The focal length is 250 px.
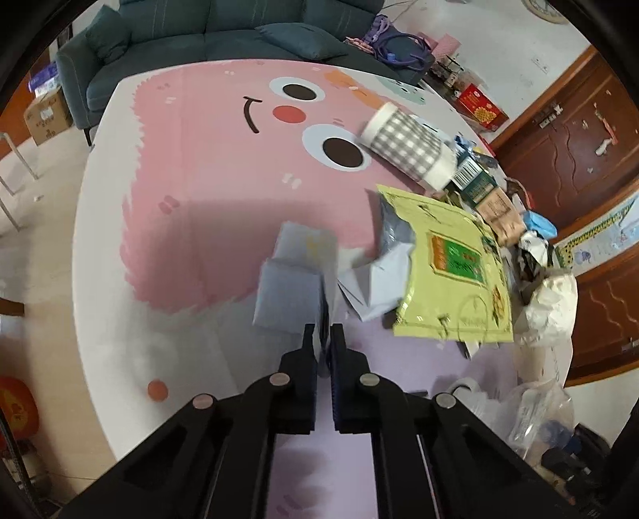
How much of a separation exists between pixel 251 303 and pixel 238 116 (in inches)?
6.63

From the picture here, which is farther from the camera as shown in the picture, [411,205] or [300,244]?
[411,205]

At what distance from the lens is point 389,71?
1.077 metres

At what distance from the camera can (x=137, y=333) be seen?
103mm

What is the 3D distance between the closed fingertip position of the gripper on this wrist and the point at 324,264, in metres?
0.041

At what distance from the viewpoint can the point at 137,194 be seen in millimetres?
128

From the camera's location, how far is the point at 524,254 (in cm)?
24.5

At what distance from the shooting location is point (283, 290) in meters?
0.130

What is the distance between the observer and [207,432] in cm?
5.5

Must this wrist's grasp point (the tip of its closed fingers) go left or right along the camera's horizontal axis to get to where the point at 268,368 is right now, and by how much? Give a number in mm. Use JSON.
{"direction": "left", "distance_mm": 26}

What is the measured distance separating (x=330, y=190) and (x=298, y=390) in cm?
14.4

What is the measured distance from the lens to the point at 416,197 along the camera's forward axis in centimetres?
18.0

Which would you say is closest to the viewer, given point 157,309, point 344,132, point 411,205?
point 157,309

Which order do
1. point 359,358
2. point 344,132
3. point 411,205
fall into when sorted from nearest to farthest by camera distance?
1. point 359,358
2. point 411,205
3. point 344,132

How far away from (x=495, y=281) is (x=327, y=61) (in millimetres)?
1263

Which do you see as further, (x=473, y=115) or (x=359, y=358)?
(x=473, y=115)

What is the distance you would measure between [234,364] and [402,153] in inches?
7.80

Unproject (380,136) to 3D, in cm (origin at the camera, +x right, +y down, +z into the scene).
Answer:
(5.2, -11.5, 18.4)

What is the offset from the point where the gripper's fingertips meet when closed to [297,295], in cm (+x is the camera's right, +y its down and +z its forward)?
(-1.1, -2.1, 0.0)

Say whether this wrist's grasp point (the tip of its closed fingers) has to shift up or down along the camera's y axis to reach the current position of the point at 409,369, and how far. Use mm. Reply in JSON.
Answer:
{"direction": "down", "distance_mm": 30}

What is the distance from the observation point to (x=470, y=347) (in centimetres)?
16.6

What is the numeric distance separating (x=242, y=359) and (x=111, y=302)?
0.084m

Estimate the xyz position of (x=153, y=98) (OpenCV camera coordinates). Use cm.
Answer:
(-16.8, -17.5, 16.1)

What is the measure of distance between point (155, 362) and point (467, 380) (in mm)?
216

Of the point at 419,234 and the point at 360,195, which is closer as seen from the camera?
the point at 419,234

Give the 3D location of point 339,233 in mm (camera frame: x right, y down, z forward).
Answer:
(14, -25, 167)

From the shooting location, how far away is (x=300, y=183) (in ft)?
0.566
